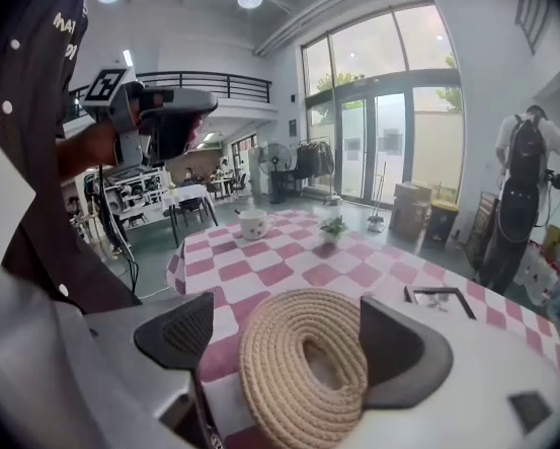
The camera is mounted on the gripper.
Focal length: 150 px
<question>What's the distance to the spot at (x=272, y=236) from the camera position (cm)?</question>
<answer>~54 centimeters</answer>
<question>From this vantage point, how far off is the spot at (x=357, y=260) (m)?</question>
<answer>~0.38 meters</answer>
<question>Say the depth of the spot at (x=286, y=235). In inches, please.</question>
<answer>~21 inches</answer>
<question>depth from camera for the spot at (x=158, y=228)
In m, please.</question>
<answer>~2.87 meters</answer>
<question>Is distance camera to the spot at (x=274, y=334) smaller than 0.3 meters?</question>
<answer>yes</answer>
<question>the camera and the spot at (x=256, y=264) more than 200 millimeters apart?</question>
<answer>yes</answer>
